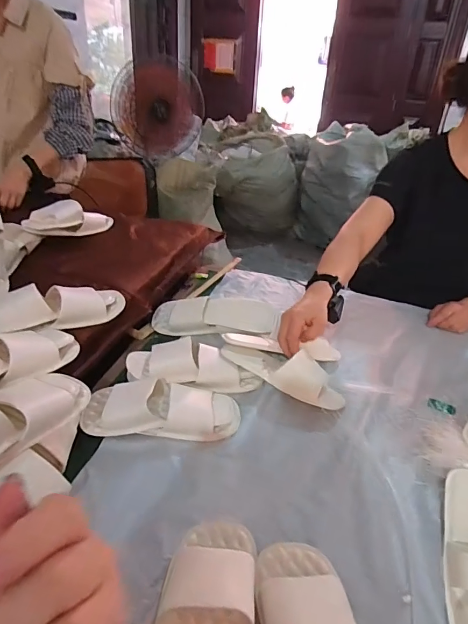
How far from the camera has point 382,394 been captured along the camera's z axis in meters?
0.744

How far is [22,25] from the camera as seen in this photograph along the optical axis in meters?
1.079

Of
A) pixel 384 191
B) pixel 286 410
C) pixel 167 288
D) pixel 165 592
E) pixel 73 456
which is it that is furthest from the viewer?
pixel 384 191

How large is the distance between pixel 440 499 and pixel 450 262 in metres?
0.732

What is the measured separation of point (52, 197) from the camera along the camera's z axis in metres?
1.228

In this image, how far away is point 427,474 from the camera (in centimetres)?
60.2

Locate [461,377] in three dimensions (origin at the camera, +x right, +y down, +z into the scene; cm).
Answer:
(45.1, 13.1, 80.5)

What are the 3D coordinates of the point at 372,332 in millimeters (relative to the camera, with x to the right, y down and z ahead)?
(316, 46, 925)

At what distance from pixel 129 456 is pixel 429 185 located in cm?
94.7

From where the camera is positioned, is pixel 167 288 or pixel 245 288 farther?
pixel 245 288

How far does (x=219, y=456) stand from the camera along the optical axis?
59.7 cm

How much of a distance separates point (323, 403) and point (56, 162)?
1.041 m

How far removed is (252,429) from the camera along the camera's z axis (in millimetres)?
646

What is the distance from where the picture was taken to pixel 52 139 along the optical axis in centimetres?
116.5

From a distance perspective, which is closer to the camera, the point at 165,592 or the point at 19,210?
the point at 165,592

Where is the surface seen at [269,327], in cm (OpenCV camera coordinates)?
(7.8, 3.3, 88.1)

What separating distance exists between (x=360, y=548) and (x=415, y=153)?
896 millimetres

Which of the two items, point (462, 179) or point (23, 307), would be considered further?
point (462, 179)

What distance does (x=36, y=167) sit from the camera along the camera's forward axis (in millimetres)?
1145

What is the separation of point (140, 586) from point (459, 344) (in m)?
0.810

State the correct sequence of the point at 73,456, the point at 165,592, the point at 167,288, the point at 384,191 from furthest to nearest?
the point at 384,191 → the point at 167,288 → the point at 73,456 → the point at 165,592

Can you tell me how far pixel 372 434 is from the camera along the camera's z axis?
652 mm

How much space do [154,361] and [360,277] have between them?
31.87 inches
